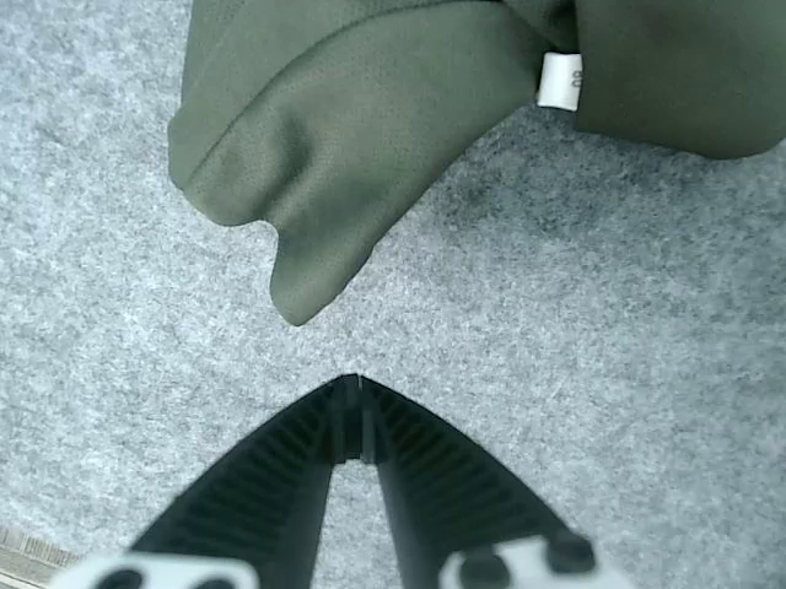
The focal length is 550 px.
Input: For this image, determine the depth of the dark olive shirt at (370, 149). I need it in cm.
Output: about 13.1 centimetres
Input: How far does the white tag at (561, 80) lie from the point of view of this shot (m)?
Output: about 0.136 metres
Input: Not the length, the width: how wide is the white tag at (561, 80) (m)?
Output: about 0.010 metres
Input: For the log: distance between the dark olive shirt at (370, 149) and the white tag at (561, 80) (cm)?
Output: about 5.0 centimetres
